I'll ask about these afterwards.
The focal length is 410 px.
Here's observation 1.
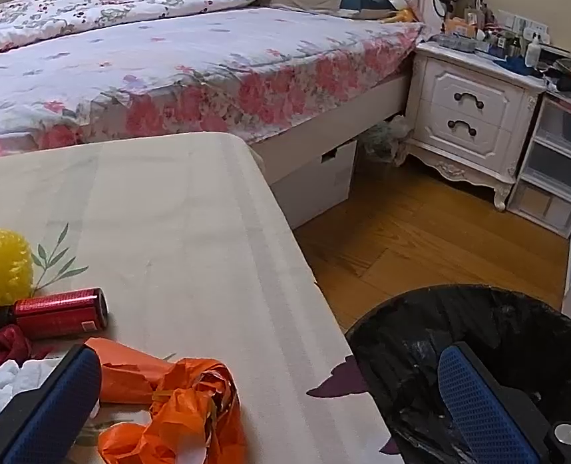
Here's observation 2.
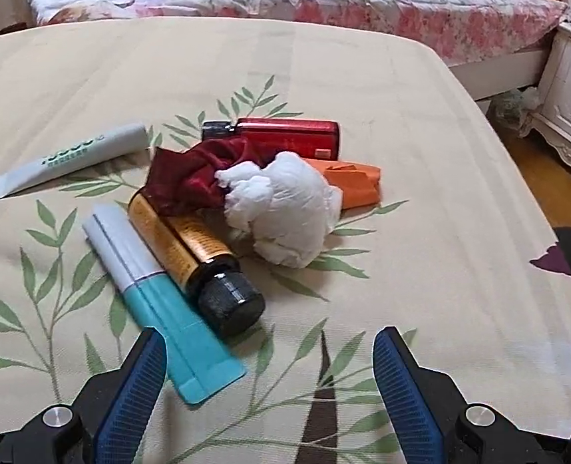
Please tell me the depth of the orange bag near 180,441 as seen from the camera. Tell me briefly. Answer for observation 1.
I'd estimate 111 mm.
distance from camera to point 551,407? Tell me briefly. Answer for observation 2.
Roughly 127 mm from the viewpoint.
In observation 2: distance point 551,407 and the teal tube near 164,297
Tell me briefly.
The distance is about 157 mm.
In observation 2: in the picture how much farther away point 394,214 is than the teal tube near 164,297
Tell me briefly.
Depth difference is 54 mm.
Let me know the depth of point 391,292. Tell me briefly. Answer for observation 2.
Its depth is about 163 mm.
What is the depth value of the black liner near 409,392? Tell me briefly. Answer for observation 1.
Close to 323 mm.
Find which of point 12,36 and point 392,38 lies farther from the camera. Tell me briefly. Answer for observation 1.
Point 392,38 is farther.
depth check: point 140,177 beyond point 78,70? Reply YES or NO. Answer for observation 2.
NO
